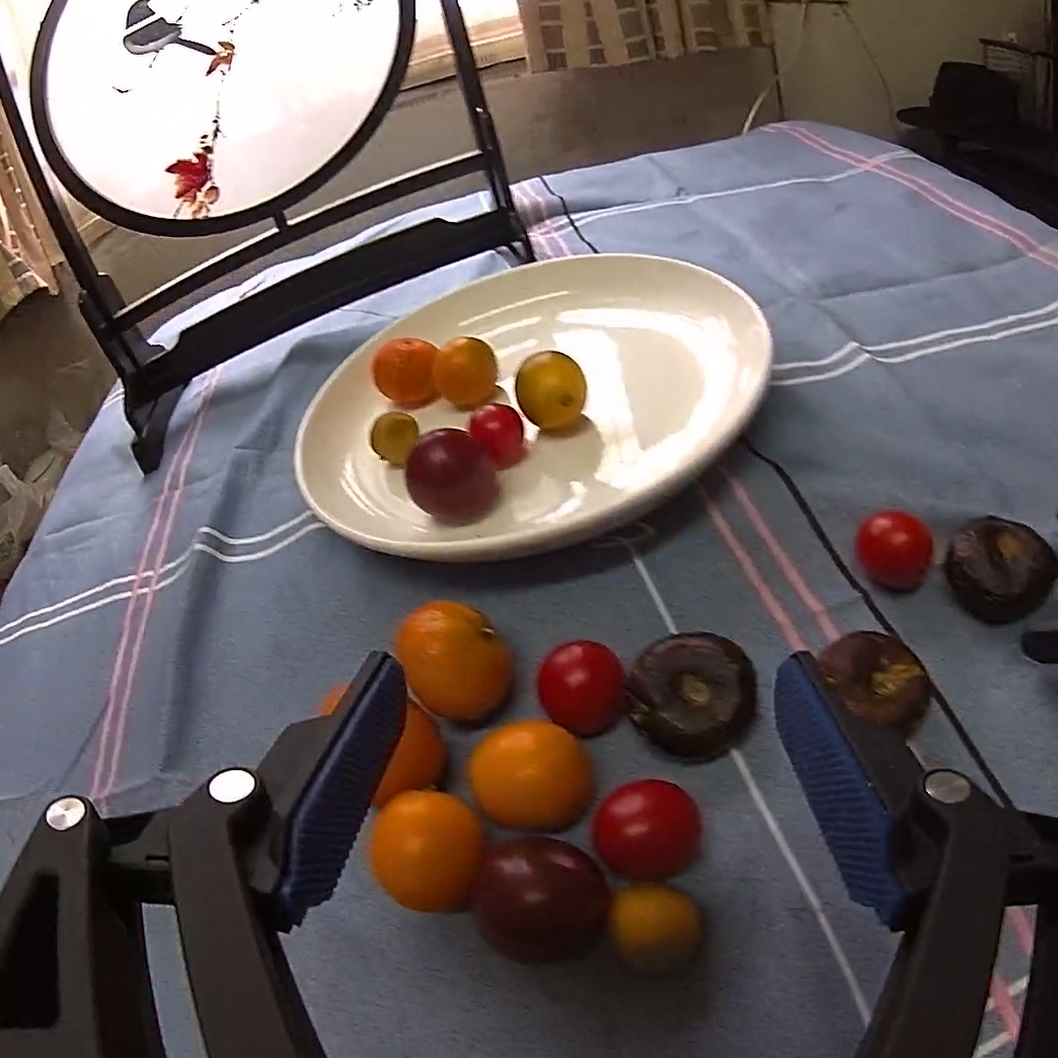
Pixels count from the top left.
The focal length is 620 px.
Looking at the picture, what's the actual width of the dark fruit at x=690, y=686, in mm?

about 40 mm

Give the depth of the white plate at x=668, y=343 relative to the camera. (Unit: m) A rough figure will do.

about 0.35 m

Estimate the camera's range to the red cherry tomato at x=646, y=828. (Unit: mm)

about 152 mm

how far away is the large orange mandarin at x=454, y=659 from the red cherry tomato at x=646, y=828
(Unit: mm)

about 83 mm

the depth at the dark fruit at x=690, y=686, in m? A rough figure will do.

about 0.19 m

